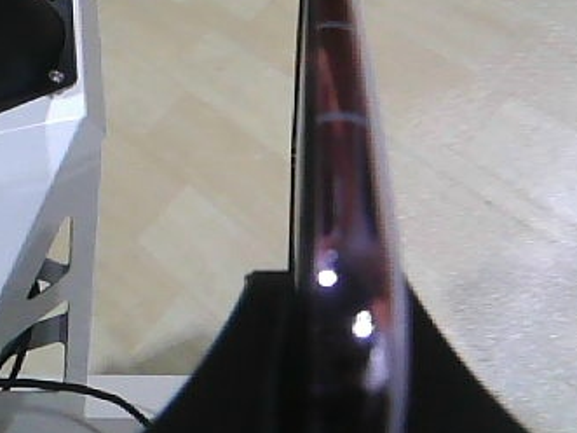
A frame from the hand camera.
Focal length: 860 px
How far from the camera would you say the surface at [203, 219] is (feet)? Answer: 4.5ft
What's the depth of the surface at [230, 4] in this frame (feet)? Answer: 5.0ft
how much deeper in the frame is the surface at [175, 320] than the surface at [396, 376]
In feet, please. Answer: 4.0ft
